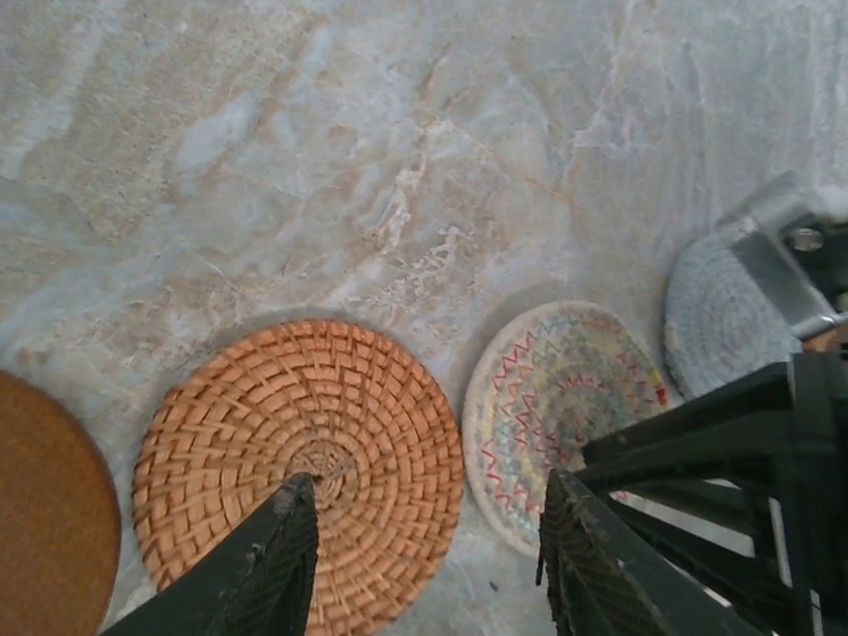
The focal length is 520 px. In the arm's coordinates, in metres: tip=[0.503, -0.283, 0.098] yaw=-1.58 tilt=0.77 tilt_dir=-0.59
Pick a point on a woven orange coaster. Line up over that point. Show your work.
Woven orange coaster: at (298, 457)
Going straight down, the gripper lands at: (310, 455)
Gap right in the picture ≈ -0.004 m
Gap up in the picture ≈ -0.001 m
Picture right, in the arm's axes = (cos(yaw), sin(yaw)) = (cos(-1.58), sin(-1.58)) = (-0.009, -1.000)
Picture up, in the arm's axes = (-sin(yaw), cos(yaw)) = (1.000, -0.009)
Move = gap right × picture right + gap up × picture up = -0.004 × (-0.009, -1.000) + (-0.001) × (1.000, -0.009) = (-0.001, 0.004) m
Target = tip + move = (0.503, -0.283) + (-0.001, 0.004) = (0.502, -0.279) m
Length of the move = √((-0.001)² + 0.004²) = 0.004 m
Already lined up (within 0.02 m)? 0.004 < 0.02, so yes
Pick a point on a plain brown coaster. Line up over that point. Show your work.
Plain brown coaster: at (48, 517)
Going straight down, the gripper lands at: (310, 455)
Gap right in the picture ≈ -0.070 m
Gap up in the picture ≈ -0.012 m
Picture right, in the arm's axes = (cos(yaw), sin(yaw)) = (cos(-1.58), sin(-1.58)) = (-0.009, -1.000)
Picture up, in the arm's axes = (-sin(yaw), cos(yaw)) = (1.000, -0.009)
Move = gap right × picture right + gap up × picture up = -0.070 × (-0.009, -1.000) + (-0.012) × (1.000, -0.009) = (-0.011, 0.070) m
Target = tip + move = (0.503, -0.283) + (-0.011, 0.070) = (0.492, -0.213) m
Length of the move = √((-0.011)² + 0.070²) = 0.071 m
Already lined up (within 0.02 m)? 0.071 ≥ 0.02, so no
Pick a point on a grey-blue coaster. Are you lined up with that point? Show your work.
Grey-blue coaster: at (716, 312)
Going straight down, the gripper lands at: (310, 455)
Gap right in the picture ≈ 0.204 m
Gap up in the picture ≈ 0.059 m
Picture right, in the arm's axes = (cos(yaw), sin(yaw)) = (cos(-1.58), sin(-1.58)) = (-0.009, -1.000)
Picture up, in the arm's axes = (-sin(yaw), cos(yaw)) = (1.000, -0.009)
Move = gap right × picture right + gap up × picture up = 0.204 × (-0.009, -1.000) + 0.059 × (1.000, -0.009) = (0.057, -0.205) m
Target = tip + move = (0.503, -0.283) + (0.057, -0.205) = (0.560, -0.488) m
Length of the move = √(0.057² + (-0.205)²) = 0.213 m
Lined up (within 0.02 m)? 0.213 ≥ 0.02, so no
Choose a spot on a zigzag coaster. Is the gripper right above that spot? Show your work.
Zigzag coaster: at (562, 411)
Going straight down, the gripper lands at: (310, 455)
Gap right in the picture ≈ 0.103 m
Gap up in the picture ≈ 0.012 m
Picture right, in the arm's axes = (cos(yaw), sin(yaw)) = (cos(-1.58), sin(-1.58)) = (-0.009, -1.000)
Picture up, in the arm's axes = (-sin(yaw), cos(yaw)) = (1.000, -0.009)
Move = gap right × picture right + gap up × picture up = 0.103 × (-0.009, -1.000) + 0.012 × (1.000, -0.009) = (0.011, -0.103) m
Target = tip + move = (0.503, -0.283) + (0.011, -0.103) = (0.514, -0.386) m
Length of the move = √(0.011² + (-0.103)²) = 0.104 m
Lined up (within 0.02 m)? 0.104 ≥ 0.02, so no
